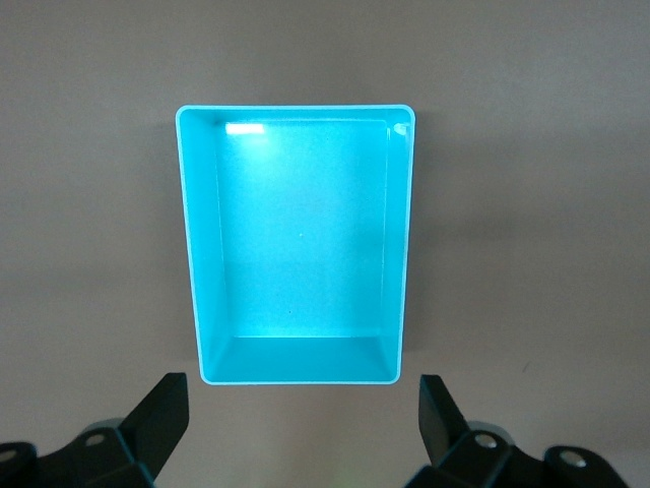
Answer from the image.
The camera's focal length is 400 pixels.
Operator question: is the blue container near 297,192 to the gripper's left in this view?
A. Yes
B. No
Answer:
A. Yes
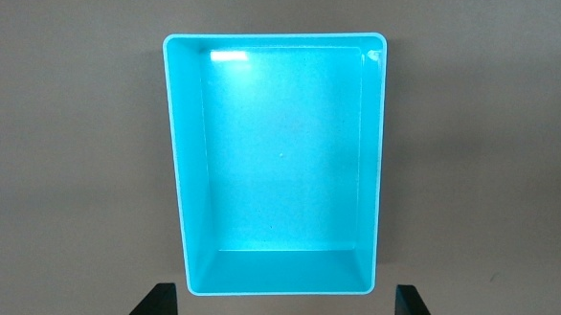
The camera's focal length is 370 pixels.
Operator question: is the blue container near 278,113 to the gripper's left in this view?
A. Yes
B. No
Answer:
A. Yes
